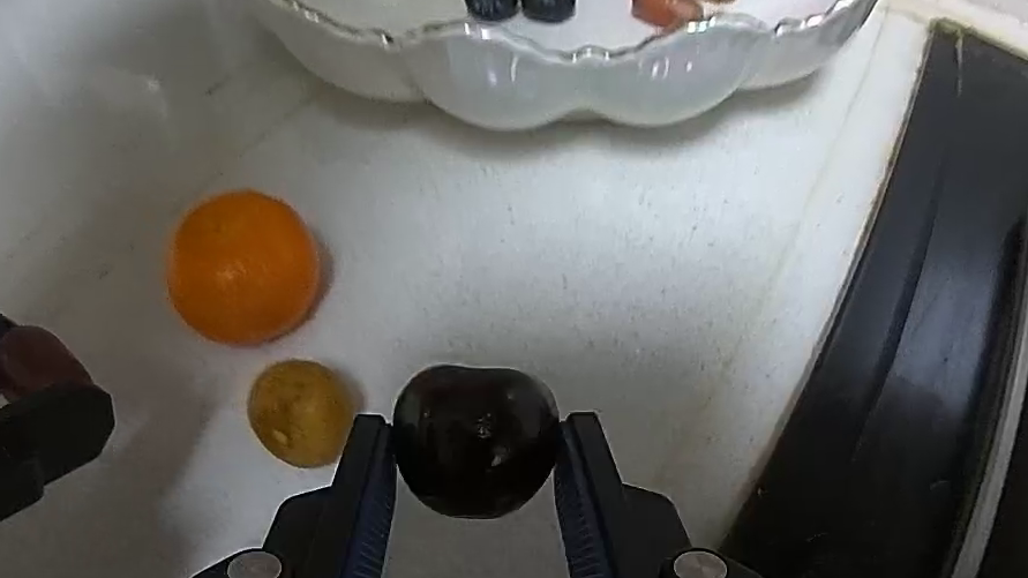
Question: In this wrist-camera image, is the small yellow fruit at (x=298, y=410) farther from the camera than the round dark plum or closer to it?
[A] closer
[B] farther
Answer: [B] farther

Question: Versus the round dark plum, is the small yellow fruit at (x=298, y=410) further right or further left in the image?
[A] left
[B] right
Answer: [A] left

